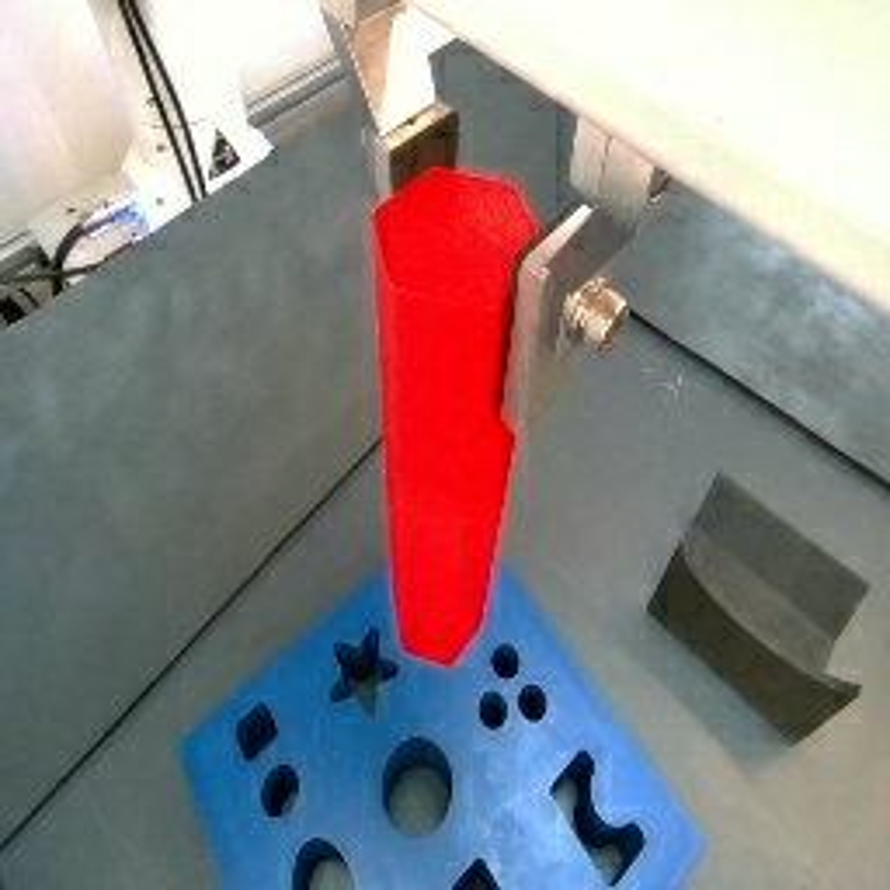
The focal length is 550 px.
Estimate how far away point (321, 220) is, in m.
0.478
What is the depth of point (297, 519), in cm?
46.7
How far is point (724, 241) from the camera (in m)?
0.549
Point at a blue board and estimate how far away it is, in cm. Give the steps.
Location: (530, 777)
Endpoints: (199, 728), (620, 728)
Apparent size = 620 − 199 = 421 px
Actual size ≈ 26.7 cm
Depth = focal length × actual size ÷ apparent size = 550 × 26.7 ÷ 421 = 34.9 cm
